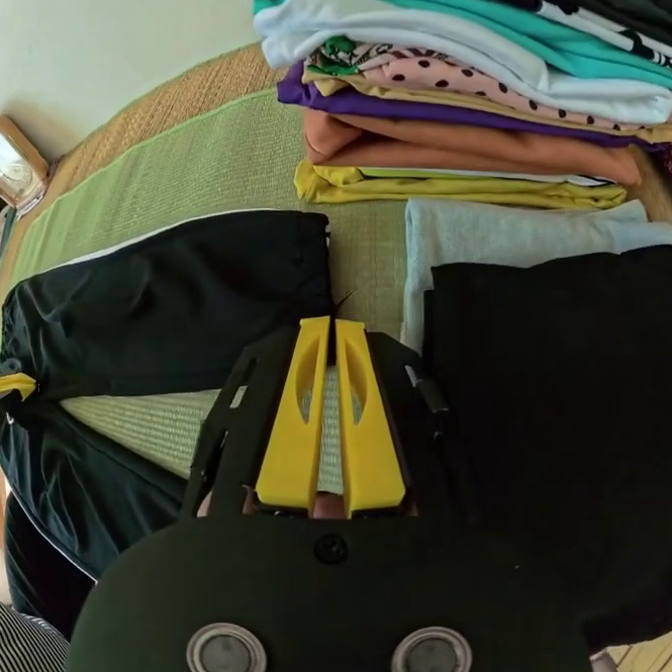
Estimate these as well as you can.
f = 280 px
### Which is the more distant of the surface at 317,190 and the surface at 311,91?
surface at 317,190

### Which is the more distant of the surface at 439,231 and the surface at 147,255?
surface at 147,255

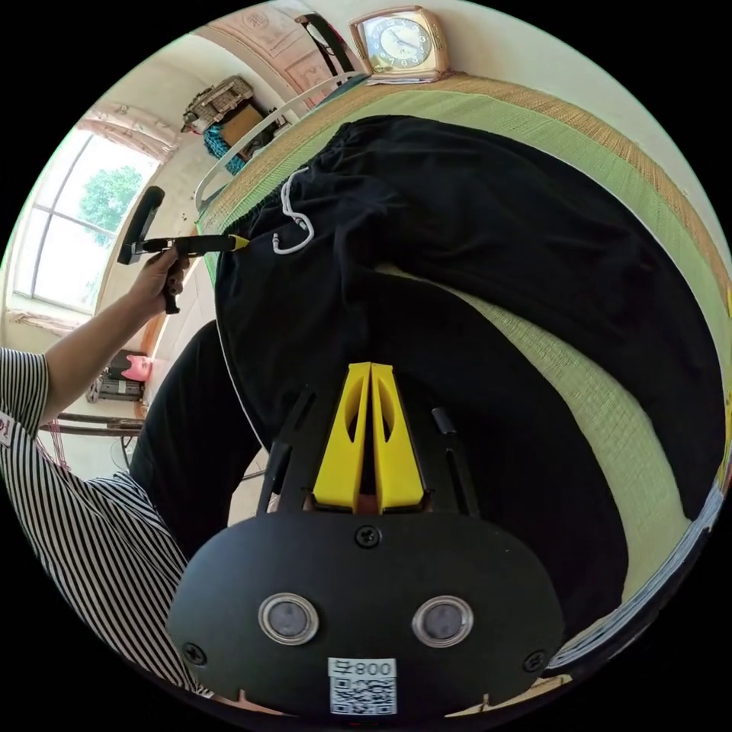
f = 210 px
### Which is the more distant of the surface at 444,470 and the surface at 477,387?
surface at 477,387

### Which is the more distant of the surface at 306,255 and the surface at 221,450?
surface at 221,450

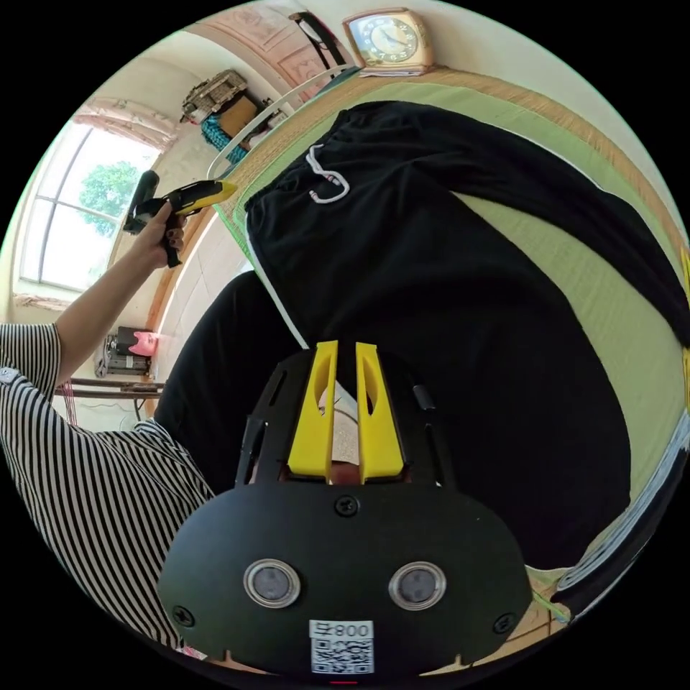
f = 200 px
### Which is the more distant of the surface at 220,328 and the surface at 209,454?
surface at 220,328

### Which is the more distant of the surface at 186,382 and the surface at 197,290?
surface at 197,290

